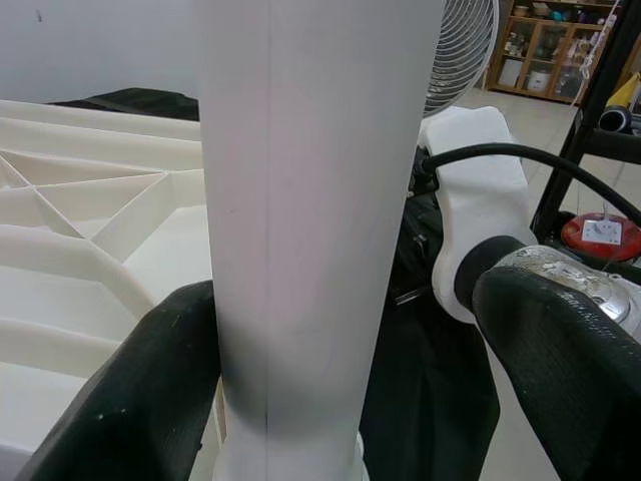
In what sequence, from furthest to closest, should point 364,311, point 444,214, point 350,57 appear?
point 444,214, point 364,311, point 350,57

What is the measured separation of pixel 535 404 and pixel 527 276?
2.6cm

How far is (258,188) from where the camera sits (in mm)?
62

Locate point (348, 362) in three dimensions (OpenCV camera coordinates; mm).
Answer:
(5, 24, 80)

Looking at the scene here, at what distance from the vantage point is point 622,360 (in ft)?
0.201

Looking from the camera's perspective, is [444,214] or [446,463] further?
[444,214]

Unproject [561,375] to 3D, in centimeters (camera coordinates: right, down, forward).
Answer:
(4.1, 2.3, 7.0)

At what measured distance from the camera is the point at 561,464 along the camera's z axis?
6.9 centimetres

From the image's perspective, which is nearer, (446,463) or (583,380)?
(583,380)

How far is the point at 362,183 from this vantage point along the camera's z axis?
6.2 centimetres

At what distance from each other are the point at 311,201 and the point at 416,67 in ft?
0.079

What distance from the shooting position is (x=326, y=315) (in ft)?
0.236

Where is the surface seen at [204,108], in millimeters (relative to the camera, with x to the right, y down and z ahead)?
(-19, -21, 63)

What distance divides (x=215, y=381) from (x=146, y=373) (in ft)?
0.075

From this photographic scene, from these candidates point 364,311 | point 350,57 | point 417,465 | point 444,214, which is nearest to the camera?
point 350,57

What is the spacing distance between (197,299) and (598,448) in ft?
0.235

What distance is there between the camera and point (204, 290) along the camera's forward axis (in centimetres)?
8.3

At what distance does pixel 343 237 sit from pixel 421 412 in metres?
0.176

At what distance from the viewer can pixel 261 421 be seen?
85mm

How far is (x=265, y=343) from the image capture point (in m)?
0.074

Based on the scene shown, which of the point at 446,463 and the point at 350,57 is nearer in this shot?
the point at 350,57

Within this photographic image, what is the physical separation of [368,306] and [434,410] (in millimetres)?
164

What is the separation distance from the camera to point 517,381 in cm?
8.3
